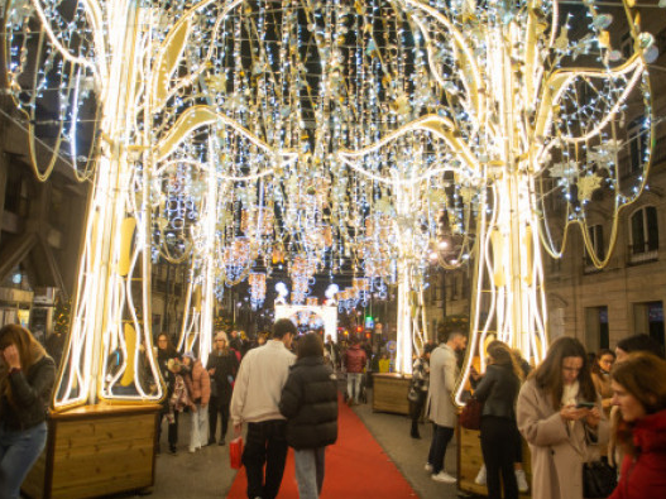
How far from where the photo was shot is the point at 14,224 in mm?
19215

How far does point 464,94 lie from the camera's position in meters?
7.36

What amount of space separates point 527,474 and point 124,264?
4914 millimetres

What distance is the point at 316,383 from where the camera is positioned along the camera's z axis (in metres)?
4.52

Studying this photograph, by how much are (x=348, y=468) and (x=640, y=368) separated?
5585 millimetres

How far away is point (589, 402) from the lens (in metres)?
3.46

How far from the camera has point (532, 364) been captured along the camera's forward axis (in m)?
5.75

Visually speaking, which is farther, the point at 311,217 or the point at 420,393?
the point at 311,217

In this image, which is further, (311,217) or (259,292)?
(259,292)

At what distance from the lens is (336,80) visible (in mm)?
8082

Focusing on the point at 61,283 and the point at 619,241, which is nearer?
the point at 619,241

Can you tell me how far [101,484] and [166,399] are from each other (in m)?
2.36

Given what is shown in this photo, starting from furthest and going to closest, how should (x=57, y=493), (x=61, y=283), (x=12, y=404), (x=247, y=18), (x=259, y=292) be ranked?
1. (x=259, y=292)
2. (x=61, y=283)
3. (x=247, y=18)
4. (x=57, y=493)
5. (x=12, y=404)

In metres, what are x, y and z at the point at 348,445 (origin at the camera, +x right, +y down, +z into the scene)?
(0.24, 3.21, 8.57)

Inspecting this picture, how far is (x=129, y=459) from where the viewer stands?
5.44m

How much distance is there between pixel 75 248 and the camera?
76.6 ft

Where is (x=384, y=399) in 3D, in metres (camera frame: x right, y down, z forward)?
(1.20, 3.52, 12.24)

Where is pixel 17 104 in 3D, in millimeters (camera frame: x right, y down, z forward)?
(-3115, -1433, 5016)

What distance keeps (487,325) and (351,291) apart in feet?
86.7

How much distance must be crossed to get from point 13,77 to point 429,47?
4.55 meters

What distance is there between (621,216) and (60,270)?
73.2ft

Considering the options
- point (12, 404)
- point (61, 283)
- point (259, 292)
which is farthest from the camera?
point (259, 292)

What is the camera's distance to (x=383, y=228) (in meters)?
17.8
